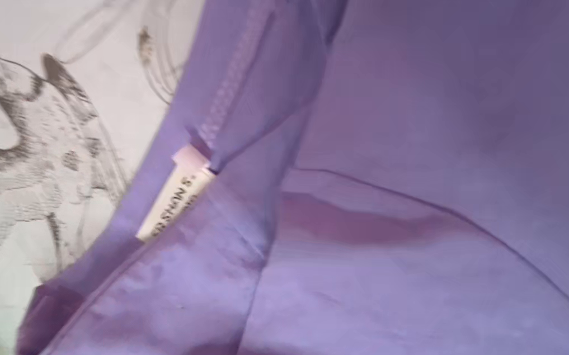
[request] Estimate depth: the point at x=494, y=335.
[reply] Around 14.5 centimetres.
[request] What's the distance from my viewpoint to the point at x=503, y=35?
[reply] Around 12.7 centimetres.
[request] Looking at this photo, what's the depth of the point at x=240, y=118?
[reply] Around 14.0 centimetres.
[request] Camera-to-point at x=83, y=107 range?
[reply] Around 14.1 centimetres.
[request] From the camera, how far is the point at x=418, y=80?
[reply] Around 12.9 centimetres.
